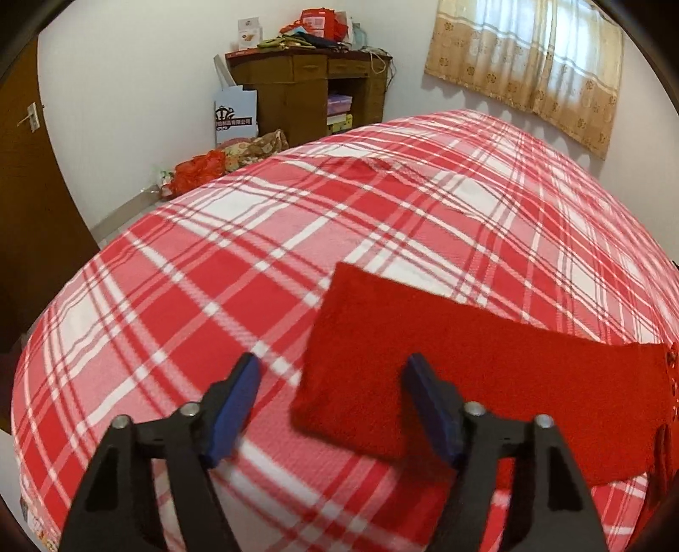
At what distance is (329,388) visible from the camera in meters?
0.113

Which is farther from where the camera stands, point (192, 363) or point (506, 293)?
point (506, 293)

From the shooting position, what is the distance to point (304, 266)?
16.3 centimetres

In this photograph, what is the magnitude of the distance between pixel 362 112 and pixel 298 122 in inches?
26.78

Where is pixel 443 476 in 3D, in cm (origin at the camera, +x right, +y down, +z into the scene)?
(5.2, 8.5, 8.9)

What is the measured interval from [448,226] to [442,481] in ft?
0.611

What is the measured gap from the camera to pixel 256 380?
10.9cm

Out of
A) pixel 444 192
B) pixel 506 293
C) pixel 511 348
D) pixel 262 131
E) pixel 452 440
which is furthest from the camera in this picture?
pixel 262 131

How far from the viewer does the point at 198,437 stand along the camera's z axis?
63mm

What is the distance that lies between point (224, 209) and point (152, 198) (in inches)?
58.88

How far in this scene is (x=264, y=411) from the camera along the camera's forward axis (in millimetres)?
107

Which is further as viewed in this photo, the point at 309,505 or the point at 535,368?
the point at 535,368

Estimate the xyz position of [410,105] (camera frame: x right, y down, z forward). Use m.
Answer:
(0.636, -1.498, 1.642)

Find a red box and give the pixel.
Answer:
(315, 19)

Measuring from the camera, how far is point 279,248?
0.564ft

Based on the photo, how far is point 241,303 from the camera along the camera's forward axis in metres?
0.143

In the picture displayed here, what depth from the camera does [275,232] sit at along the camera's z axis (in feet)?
0.596

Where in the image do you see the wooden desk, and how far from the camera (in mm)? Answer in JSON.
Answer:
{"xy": [297, 92], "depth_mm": 1093}

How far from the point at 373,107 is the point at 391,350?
2.127m
